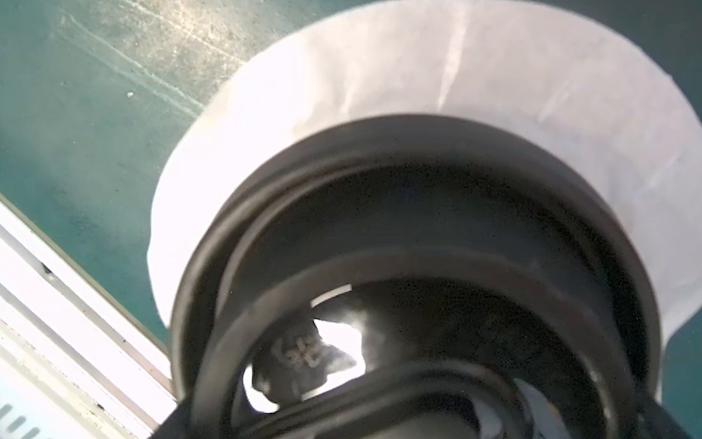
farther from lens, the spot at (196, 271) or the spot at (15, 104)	the spot at (15, 104)
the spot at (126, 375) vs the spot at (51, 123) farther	the spot at (126, 375)
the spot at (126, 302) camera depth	327 mm
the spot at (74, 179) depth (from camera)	299 mm
